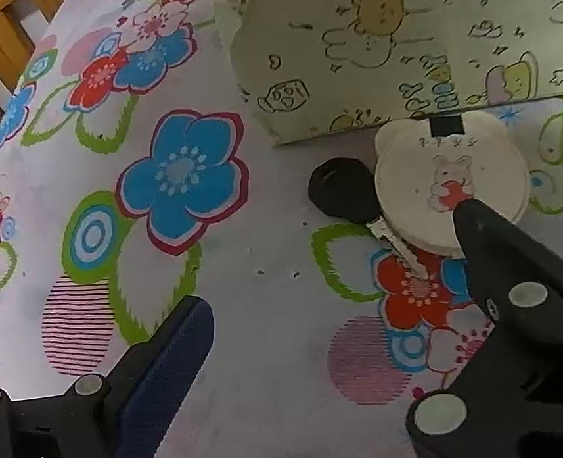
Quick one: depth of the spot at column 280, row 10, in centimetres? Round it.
I'd say 13 centimetres.
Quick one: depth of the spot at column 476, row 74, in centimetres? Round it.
I'd say 17 centimetres.
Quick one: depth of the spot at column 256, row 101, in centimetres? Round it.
I'd say 18 centimetres.
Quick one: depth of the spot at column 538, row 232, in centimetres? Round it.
I'd say 16 centimetres.
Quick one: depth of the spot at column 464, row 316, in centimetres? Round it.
I'd say 15 centimetres.
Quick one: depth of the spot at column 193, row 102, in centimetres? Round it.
I'd say 25 centimetres.
